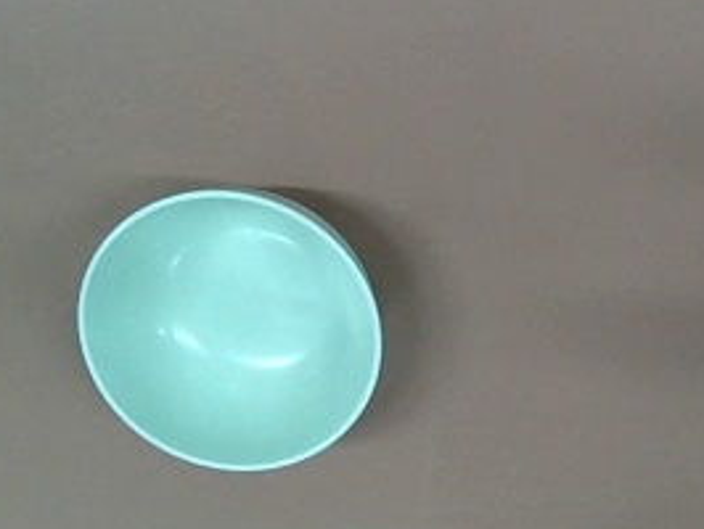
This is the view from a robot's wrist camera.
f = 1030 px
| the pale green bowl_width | 13.4 centimeters |
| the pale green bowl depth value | 49.6 centimeters |
